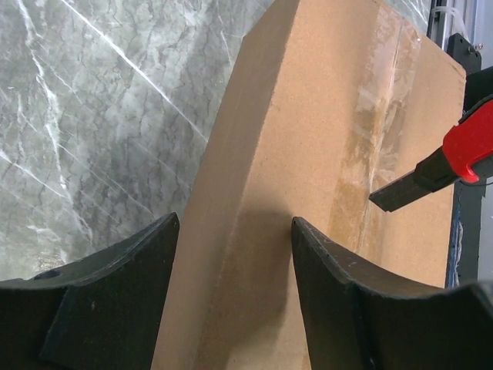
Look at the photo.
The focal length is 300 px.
Suppose the black-and-red cutter @ x=464, y=156 and a cup placed at the exact middle of the image trade positions. Which way does the black-and-red cutter @ x=464, y=156 travel, right or left?
=> left
If the gripper closed right now aiming at the black-and-red cutter @ x=464, y=156, on which side of the black-and-red cutter @ x=464, y=156, from the camera's view, would the gripper close, right or left?
=> left
